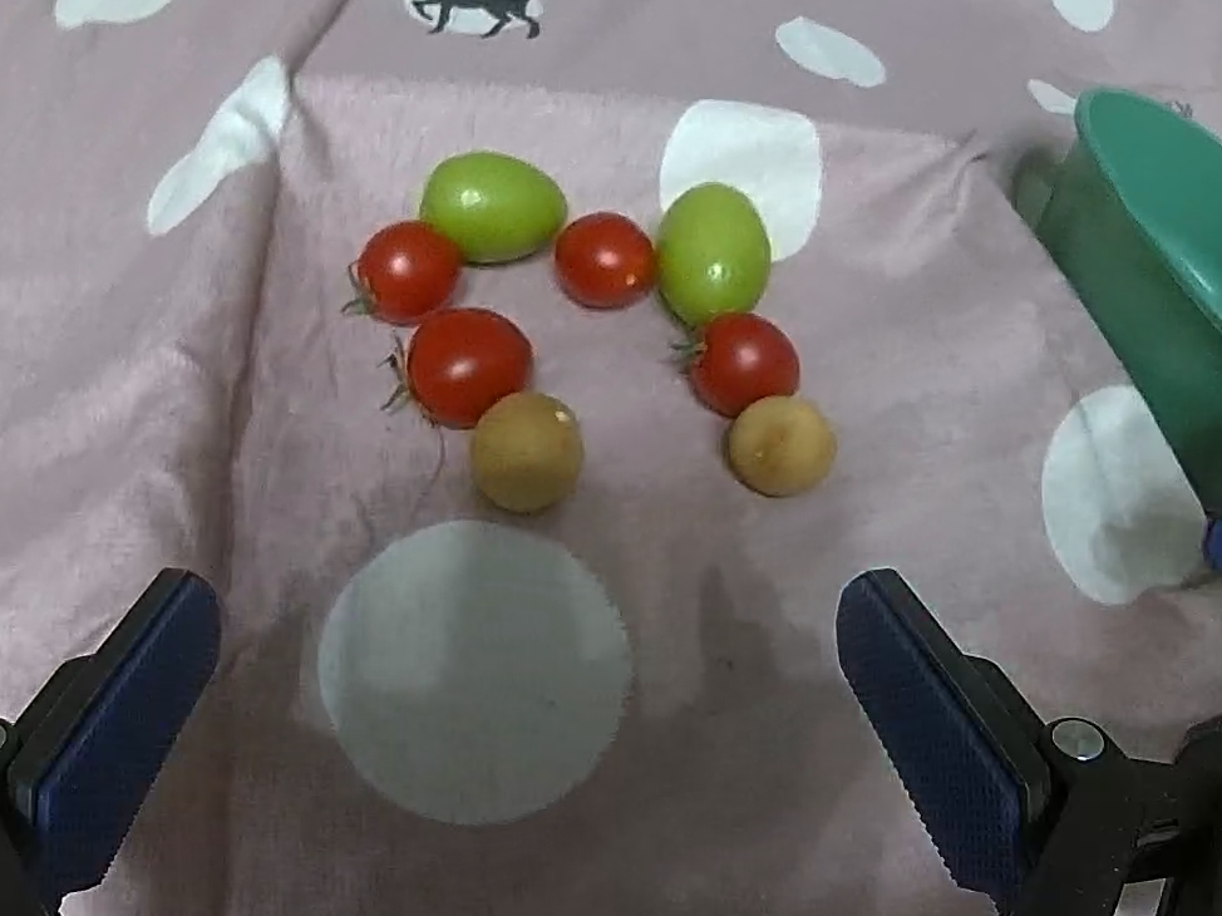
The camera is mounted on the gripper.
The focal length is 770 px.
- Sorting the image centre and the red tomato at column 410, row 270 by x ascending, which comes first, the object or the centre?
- The object.
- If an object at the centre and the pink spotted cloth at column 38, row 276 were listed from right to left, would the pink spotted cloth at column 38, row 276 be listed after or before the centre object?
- After.
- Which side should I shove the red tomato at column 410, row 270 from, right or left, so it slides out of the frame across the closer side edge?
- Right.
